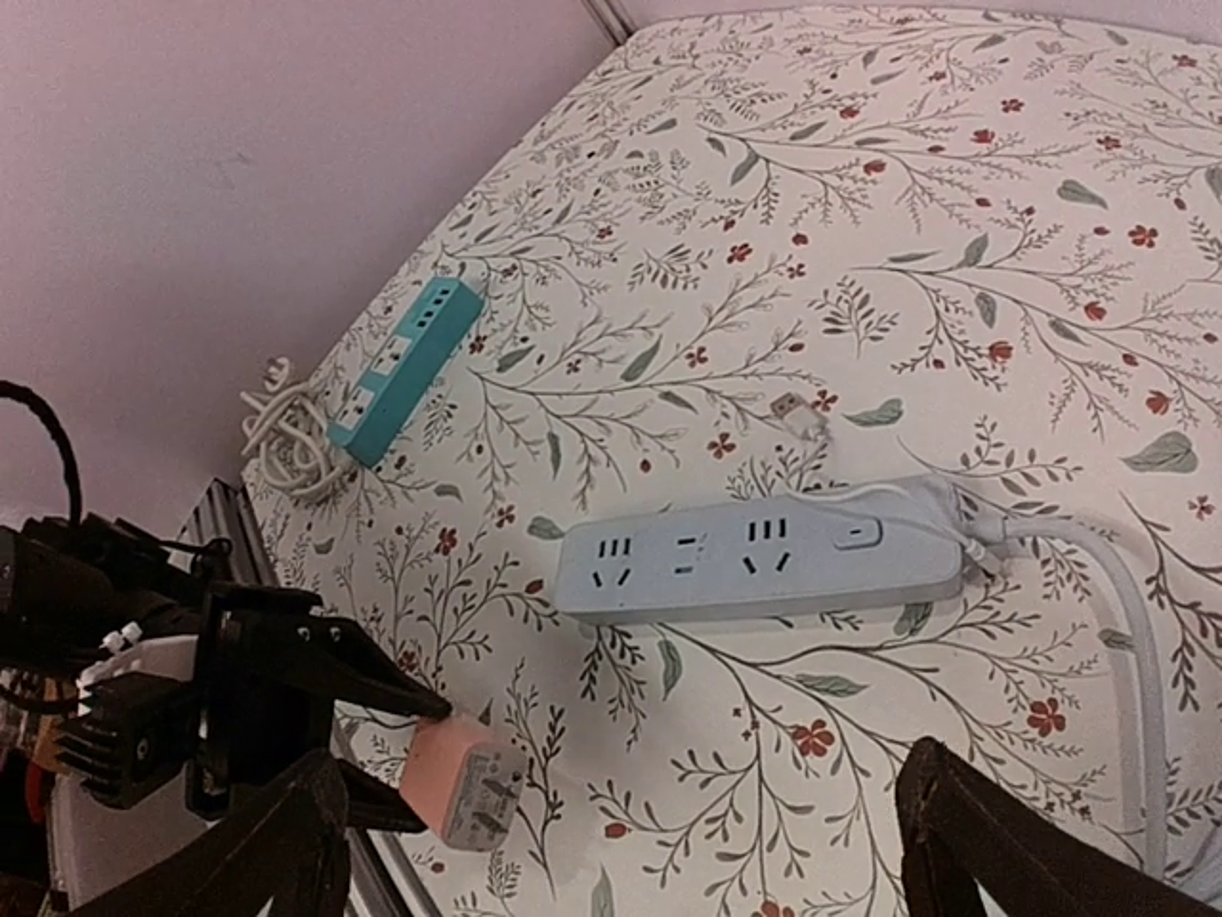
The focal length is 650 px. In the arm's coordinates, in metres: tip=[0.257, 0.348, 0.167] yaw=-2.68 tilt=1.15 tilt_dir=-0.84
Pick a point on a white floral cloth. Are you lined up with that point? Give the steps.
White floral cloth: at (936, 224)
Spot straight below the gripper: (843, 818)
Gap right in the image ≈ 0.117 m
Gap up in the image ≈ 0.271 m
Image right, in the arm's axes = (cos(yaw), sin(yaw)) = (cos(-2.68), sin(-2.68)) = (-0.895, -0.445)
Image up, in the arm's axes = (-sin(yaw), cos(yaw)) = (0.445, -0.895)
Move = gap right · image right + gap up · image up = 0.117 · (-0.895, -0.445) + 0.271 · (0.445, -0.895) = (0.016, -0.295) m
New position = tip + move = (0.257, 0.348) + (0.016, -0.295) = (0.273, 0.053) m
Length of the move = √(0.016² + (-0.295)²) = 0.295 m
Lined up (within 0.02 m)? 0.295 ≥ 0.02, so no
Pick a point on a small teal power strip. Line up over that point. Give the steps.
Small teal power strip: at (426, 339)
Spot straight below the gripper: (843, 818)
Gap right in the image ≈ -0.235 m
Gap up in the image ≈ 0.343 m
Image right, in the arm's axes = (cos(yaw), sin(yaw)) = (cos(-2.68), sin(-2.68)) = (-0.895, -0.445)
Image up, in the arm's axes = (-sin(yaw), cos(yaw)) = (0.445, -0.895)
Move = gap right · image right + gap up · image up = -0.235 · (-0.895, -0.445) + 0.343 · (0.445, -0.895) = (0.363, -0.202) m
New position = tip + move = (0.257, 0.348) + (0.363, -0.202) = (0.620, 0.146) m
Length of the move = √(0.363² + (-0.202)²) = 0.415 m
Already lined up (within 0.02 m)? 0.415 ≥ 0.02, so no
